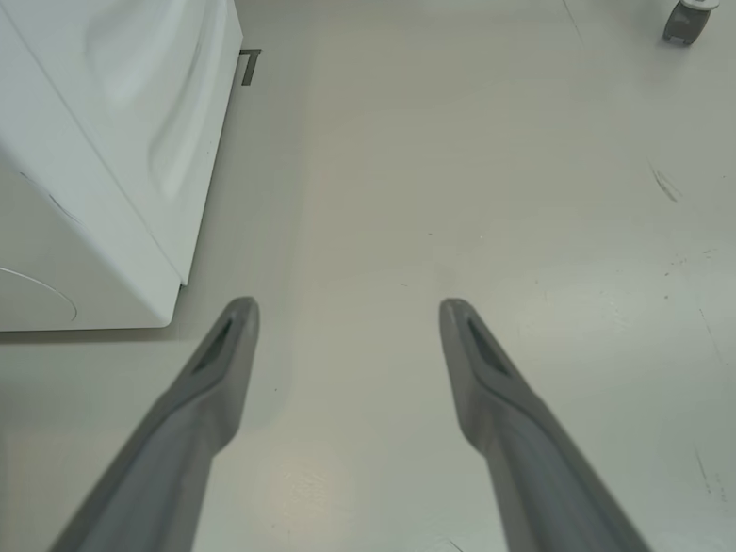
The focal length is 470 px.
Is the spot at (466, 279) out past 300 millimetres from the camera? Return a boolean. true
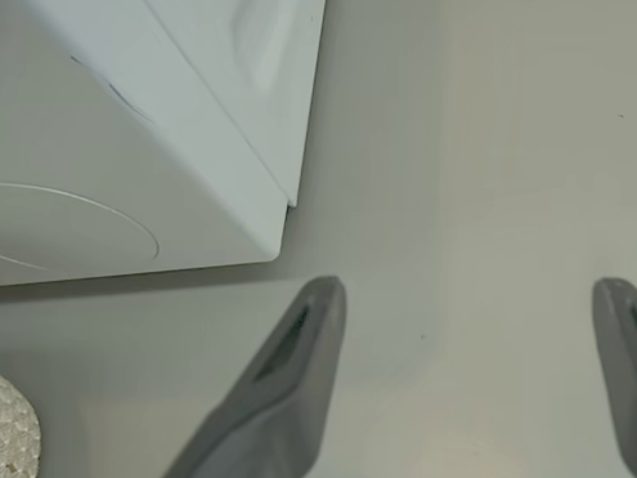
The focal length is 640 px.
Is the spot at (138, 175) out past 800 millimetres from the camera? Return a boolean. false
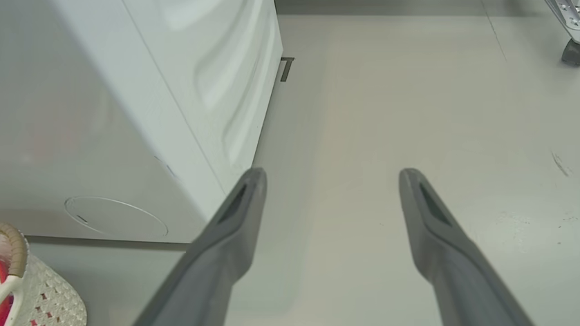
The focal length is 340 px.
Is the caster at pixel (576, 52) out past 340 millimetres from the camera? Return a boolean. true
